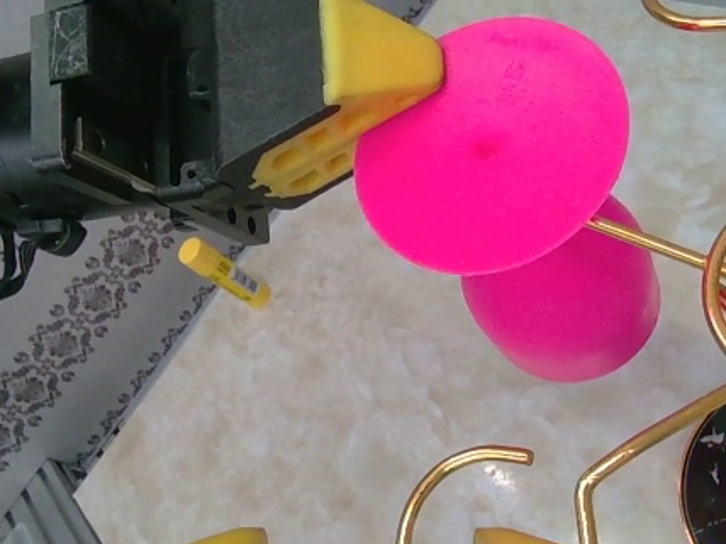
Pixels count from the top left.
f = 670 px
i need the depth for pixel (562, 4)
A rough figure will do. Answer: 0.65 m.
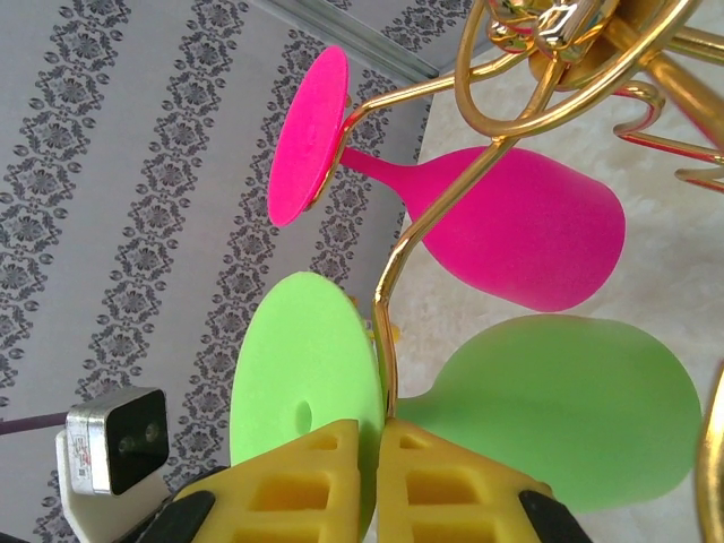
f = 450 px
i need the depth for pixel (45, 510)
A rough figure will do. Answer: 0.56 m.
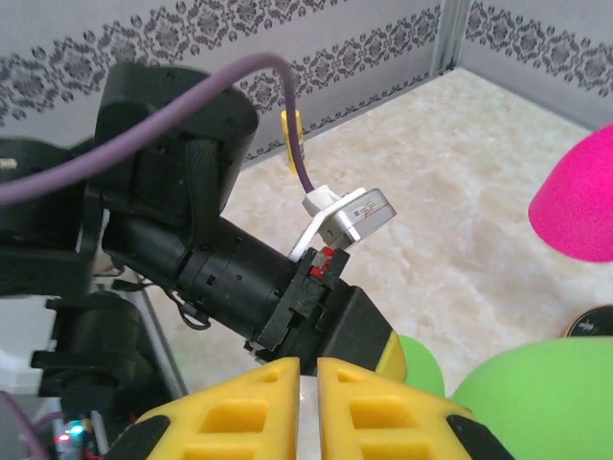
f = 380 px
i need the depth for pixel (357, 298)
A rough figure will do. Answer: 0.22 m.
